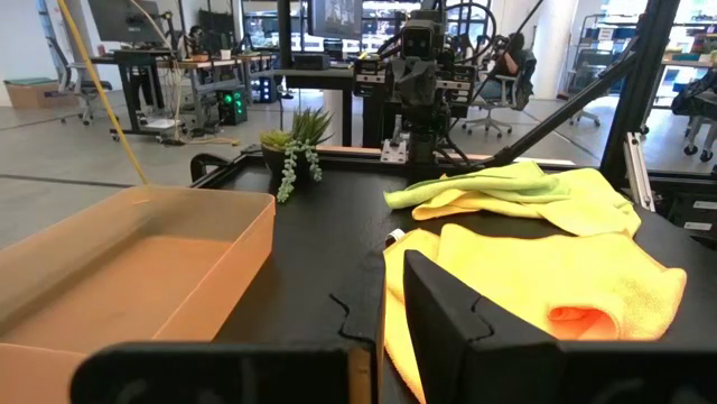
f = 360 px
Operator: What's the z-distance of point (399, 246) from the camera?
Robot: Roughly 45.2cm.
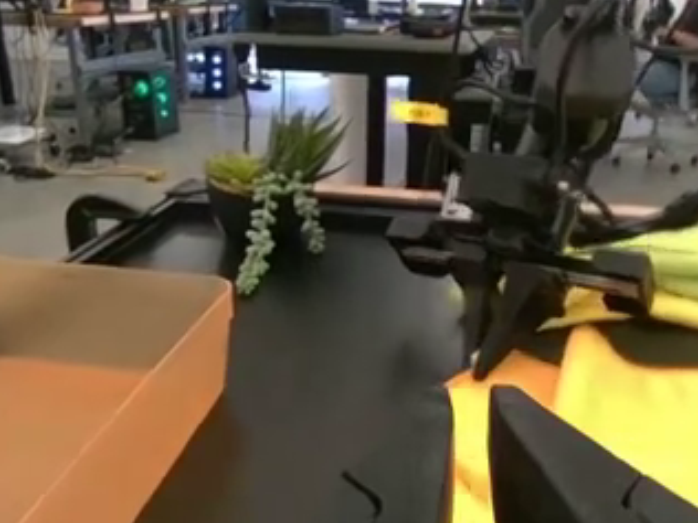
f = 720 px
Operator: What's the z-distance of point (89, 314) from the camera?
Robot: Roughly 45.7cm.
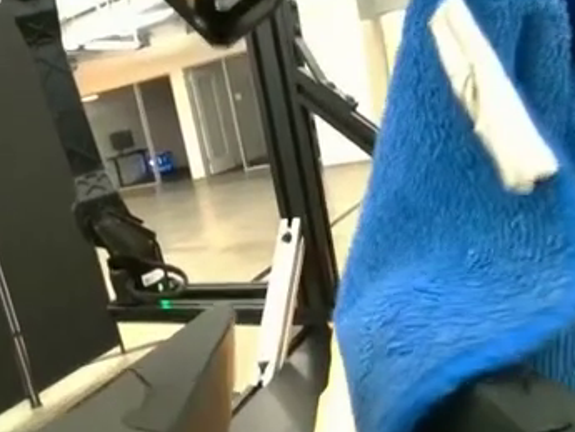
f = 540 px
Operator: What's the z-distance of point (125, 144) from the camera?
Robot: Roughly 517.7cm.
